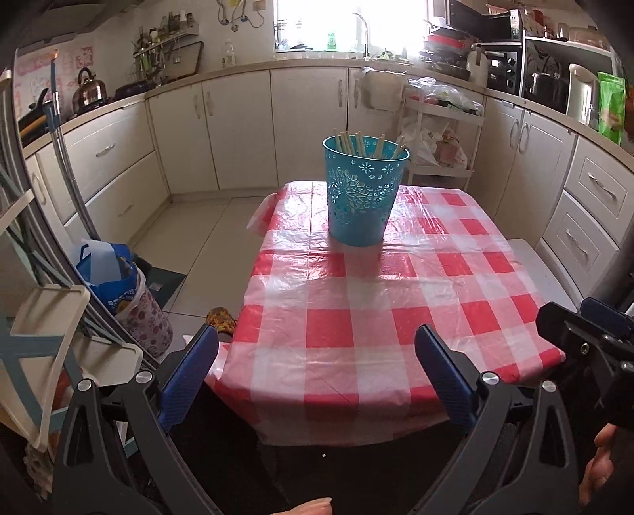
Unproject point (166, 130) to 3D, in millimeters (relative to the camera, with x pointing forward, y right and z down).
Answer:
(1068, -854, -727)

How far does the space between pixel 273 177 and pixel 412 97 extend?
845mm

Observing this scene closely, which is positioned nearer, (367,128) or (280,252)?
(280,252)

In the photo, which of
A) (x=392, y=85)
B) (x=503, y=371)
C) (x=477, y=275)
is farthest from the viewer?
(x=392, y=85)

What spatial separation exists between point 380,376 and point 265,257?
24.4cm

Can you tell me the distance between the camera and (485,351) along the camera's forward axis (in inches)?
9.50

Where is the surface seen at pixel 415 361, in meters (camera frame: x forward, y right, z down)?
(0.245, 0.115, 0.118)

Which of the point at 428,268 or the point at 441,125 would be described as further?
the point at 441,125

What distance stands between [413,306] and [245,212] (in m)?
1.148

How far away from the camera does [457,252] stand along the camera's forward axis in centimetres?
39.0

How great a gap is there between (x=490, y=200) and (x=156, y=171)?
1868 mm

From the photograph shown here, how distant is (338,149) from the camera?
0.377 m

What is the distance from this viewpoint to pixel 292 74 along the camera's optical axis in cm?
90.9

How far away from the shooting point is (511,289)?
12.37 inches

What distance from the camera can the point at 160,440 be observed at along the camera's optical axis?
0.130 feet

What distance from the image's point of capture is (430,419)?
230 mm

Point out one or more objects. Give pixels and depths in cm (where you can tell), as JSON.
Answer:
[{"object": "folded rack", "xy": [47, 337]}, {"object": "floral bin", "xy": [146, 321], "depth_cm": 57.5}, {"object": "red-and-white checked cloth", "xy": [357, 317], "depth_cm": 29.7}, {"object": "teal perforated bucket", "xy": [363, 190], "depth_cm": 32.7}]

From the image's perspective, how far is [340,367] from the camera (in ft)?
0.799
